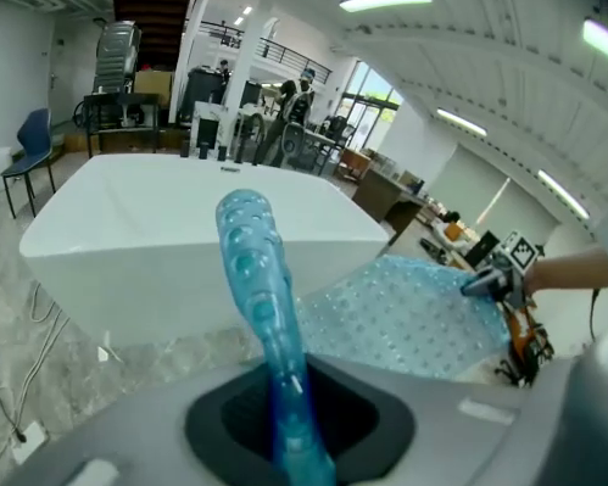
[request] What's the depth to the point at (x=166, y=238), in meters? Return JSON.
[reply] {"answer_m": 0.401}
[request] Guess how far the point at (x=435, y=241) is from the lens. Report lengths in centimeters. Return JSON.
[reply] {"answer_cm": 436.6}
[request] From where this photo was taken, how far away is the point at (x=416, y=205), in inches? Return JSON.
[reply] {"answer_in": 89.5}
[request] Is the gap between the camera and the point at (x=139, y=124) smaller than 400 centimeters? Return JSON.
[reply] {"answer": true}
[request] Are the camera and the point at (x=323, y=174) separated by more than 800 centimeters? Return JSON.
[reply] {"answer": false}
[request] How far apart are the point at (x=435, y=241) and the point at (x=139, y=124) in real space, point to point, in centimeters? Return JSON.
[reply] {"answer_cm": 664.0}
